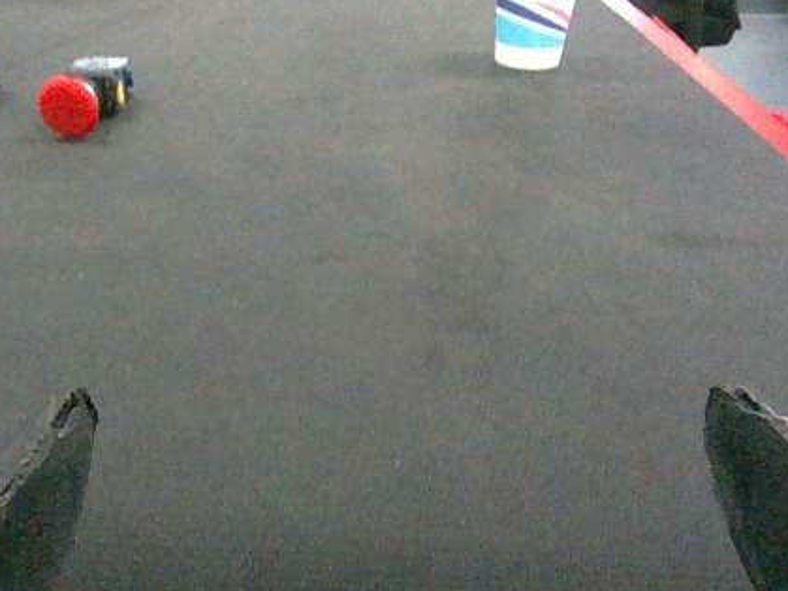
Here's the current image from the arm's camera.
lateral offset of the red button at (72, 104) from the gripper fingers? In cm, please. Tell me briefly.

18.0cm left, more or less.

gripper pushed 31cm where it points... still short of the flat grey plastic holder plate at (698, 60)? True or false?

I don't see any flat grey plastic holder plate in this image.

